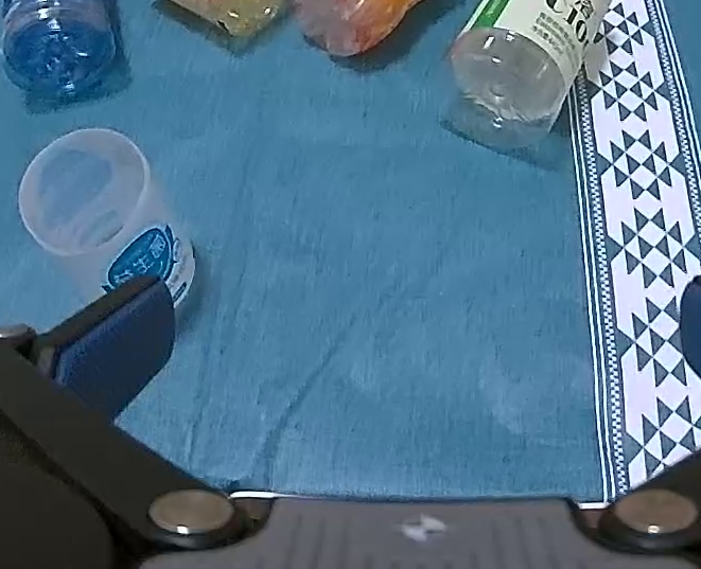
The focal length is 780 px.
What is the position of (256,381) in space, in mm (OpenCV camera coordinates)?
(-41, 43, 344)

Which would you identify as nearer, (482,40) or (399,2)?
(482,40)

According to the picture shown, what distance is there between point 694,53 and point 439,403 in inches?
9.97

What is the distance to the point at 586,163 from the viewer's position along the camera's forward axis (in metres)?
0.383

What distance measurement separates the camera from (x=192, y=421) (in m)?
0.337

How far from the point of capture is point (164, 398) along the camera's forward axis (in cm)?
34.2

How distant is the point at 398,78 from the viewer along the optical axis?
41.5 cm

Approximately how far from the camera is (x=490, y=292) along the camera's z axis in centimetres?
35.7

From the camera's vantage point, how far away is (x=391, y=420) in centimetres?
33.2

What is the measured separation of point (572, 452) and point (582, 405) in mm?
22

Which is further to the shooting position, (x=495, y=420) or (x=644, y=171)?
(x=644, y=171)

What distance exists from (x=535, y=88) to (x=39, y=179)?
23.1 cm

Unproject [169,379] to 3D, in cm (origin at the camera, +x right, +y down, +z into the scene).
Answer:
(-8.0, 4.5, 34.6)

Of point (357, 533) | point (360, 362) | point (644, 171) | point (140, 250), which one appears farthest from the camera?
point (644, 171)

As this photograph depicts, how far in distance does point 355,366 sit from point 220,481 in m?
0.078

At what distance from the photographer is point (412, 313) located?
355 mm

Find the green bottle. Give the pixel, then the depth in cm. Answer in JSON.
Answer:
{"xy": [532, 43], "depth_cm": 34.7}

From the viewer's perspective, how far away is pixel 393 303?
35.8 cm
